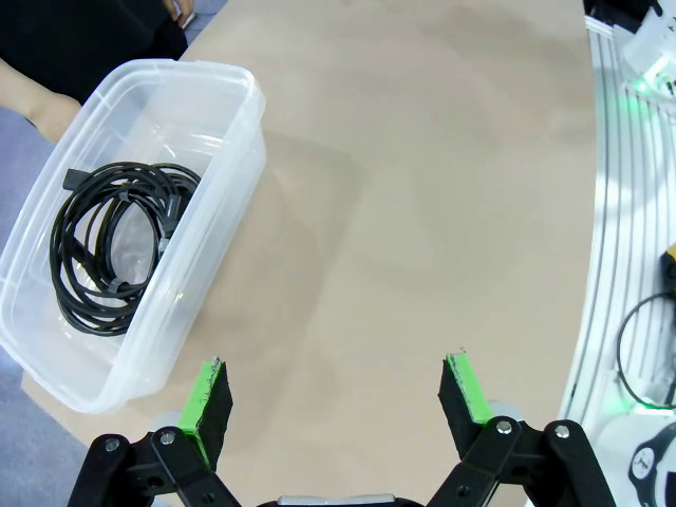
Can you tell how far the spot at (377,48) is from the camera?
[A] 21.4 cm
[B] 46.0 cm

[B] 46.0 cm

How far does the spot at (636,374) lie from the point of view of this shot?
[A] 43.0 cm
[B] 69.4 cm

[A] 43.0 cm

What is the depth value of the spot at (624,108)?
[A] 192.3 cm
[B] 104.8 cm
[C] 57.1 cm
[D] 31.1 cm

[C] 57.1 cm

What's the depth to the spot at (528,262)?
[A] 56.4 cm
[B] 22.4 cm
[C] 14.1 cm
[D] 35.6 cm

[D] 35.6 cm

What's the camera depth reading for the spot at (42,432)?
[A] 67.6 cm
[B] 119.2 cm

[B] 119.2 cm

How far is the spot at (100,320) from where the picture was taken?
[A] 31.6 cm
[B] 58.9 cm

[A] 31.6 cm

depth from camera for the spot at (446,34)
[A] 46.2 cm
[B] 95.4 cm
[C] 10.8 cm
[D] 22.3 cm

[A] 46.2 cm

